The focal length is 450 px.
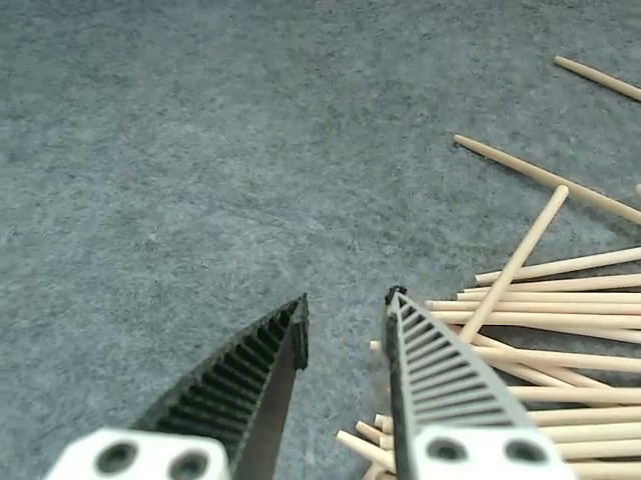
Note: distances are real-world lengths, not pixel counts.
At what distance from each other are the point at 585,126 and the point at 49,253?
29.6cm

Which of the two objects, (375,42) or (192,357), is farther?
(375,42)

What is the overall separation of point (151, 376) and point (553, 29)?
1.048 feet

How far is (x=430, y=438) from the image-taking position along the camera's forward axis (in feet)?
0.258

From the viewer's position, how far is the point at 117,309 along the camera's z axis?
0.213 metres

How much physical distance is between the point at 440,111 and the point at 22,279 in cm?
24.0

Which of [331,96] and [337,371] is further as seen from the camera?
[331,96]

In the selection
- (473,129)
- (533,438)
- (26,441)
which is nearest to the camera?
(533,438)

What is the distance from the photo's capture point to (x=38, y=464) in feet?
0.591

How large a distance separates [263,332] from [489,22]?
286mm

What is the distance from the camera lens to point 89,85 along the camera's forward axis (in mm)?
293

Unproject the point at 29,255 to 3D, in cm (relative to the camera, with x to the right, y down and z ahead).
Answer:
(-14.1, 1.1, 22.8)

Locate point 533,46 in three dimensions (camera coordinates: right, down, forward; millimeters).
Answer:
(142, -121, 294)

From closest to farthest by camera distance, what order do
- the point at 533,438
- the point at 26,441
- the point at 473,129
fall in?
the point at 533,438, the point at 26,441, the point at 473,129

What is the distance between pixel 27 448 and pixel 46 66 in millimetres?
243

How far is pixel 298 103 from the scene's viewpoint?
276 millimetres

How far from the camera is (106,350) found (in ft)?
0.667

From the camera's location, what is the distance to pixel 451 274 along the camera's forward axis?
21.9cm

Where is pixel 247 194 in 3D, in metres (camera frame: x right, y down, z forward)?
(-0.034, -0.021, 0.243)

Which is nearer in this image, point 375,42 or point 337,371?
point 337,371

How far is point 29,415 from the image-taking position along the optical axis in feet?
0.622

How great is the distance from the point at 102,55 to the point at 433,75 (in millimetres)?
219

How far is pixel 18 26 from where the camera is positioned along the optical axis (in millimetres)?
332
